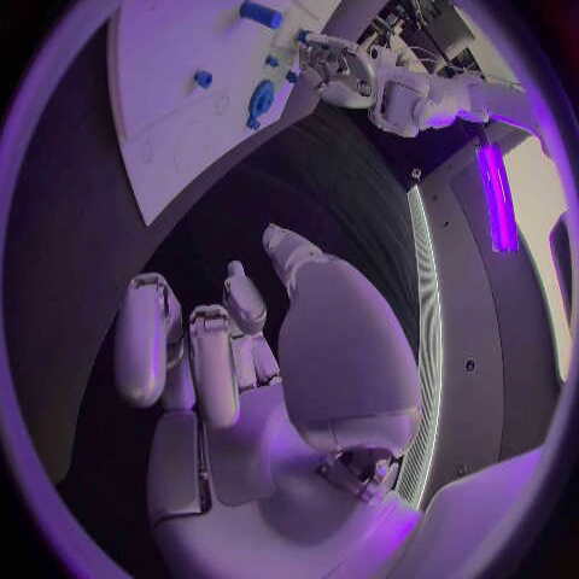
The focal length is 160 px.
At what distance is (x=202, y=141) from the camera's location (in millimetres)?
171

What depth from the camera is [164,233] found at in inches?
8.71

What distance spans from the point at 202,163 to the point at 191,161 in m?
0.030

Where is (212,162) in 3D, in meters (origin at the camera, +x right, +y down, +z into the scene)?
(-0.121, -0.171, 0.227)

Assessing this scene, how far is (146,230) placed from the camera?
0.174 meters

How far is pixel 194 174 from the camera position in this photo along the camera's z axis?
0.664ft

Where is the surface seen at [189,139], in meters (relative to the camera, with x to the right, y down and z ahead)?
(-0.116, -0.147, 0.147)

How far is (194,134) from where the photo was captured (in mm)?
149

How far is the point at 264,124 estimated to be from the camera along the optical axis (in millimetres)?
307

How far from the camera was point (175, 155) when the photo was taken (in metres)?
0.142

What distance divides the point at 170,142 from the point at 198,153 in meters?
0.063

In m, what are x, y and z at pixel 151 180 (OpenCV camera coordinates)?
(-0.149, -0.097, 0.130)

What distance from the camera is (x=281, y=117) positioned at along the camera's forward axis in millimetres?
367

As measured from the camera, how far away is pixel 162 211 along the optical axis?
18.9 cm
